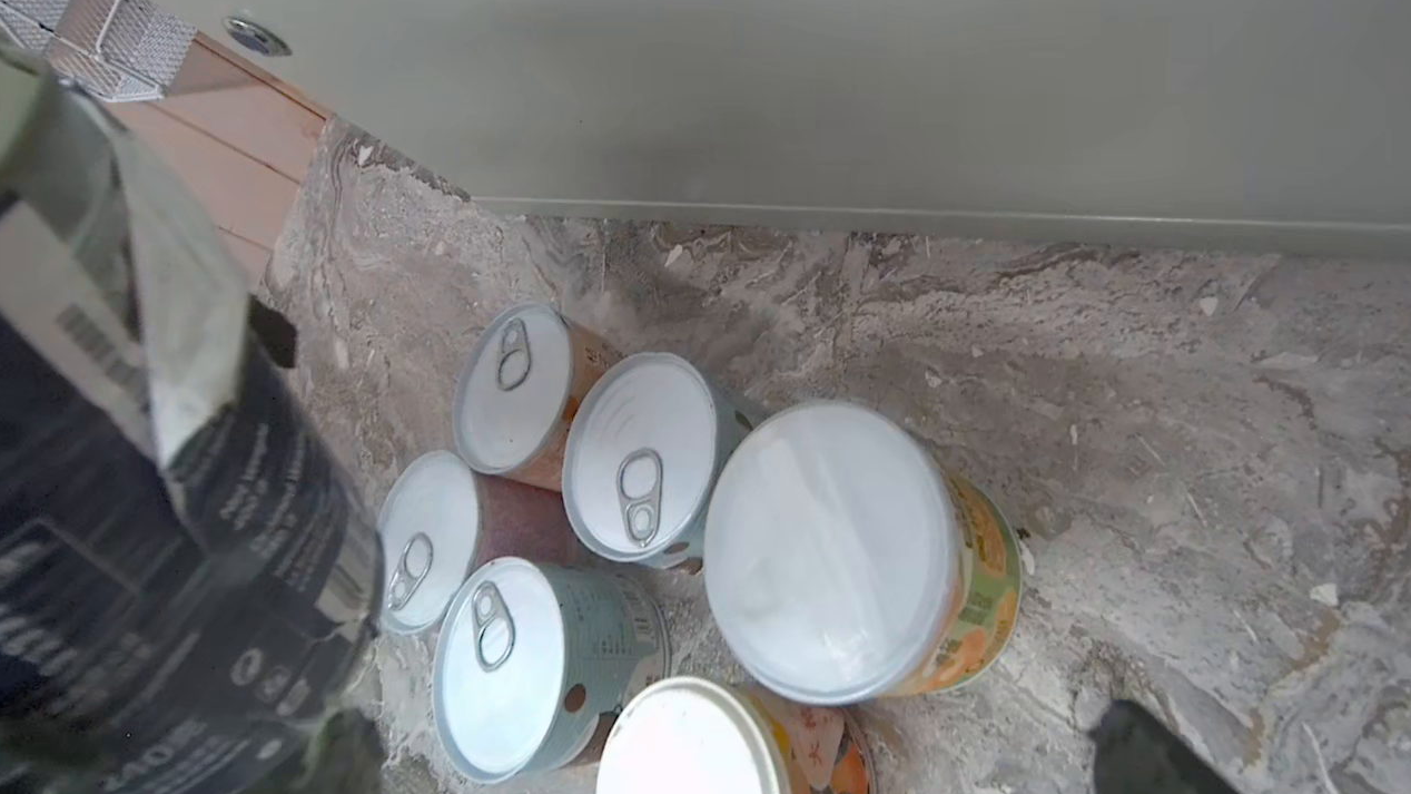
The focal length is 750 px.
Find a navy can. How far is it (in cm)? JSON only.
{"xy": [41, 517], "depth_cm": 9.2}
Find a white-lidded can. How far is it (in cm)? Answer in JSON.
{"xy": [553, 643], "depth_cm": 27.6}
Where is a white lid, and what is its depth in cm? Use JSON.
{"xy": [828, 521], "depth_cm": 20.5}
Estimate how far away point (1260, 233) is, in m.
0.233
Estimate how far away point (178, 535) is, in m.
0.107
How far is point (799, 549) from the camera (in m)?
0.208
